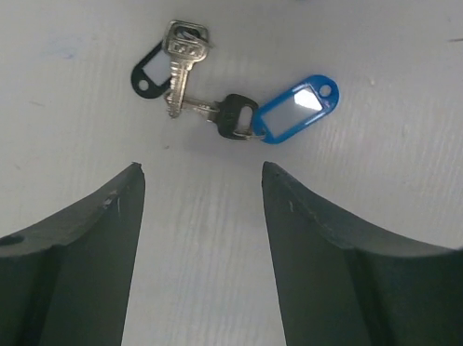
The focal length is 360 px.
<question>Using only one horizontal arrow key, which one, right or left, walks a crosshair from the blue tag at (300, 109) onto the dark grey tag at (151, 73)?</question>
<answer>left</answer>
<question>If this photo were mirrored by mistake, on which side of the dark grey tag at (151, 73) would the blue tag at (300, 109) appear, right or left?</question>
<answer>left</answer>
